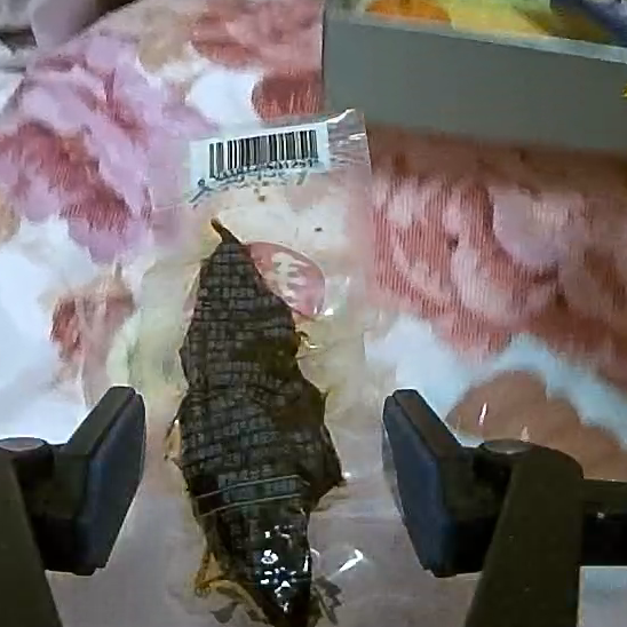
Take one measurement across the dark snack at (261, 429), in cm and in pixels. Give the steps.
Actual size ~ 2.6 cm
Edges: (181, 447), (325, 415)
Size in pixels = sqrt((325 - 181)**2 + (447 - 415)**2) = 148 px
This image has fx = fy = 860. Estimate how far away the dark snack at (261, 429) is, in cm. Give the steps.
Depth = focal length * actual size / size in pixels = 860 * 2.6 / 148 = 15.1 cm
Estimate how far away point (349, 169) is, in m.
0.20
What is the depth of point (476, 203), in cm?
29.7
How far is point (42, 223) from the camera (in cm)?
29.8
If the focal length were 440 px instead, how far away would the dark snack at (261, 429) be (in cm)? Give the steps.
Depth = focal length * actual size / size in pixels = 440 * 2.6 / 148 = 7.7 cm
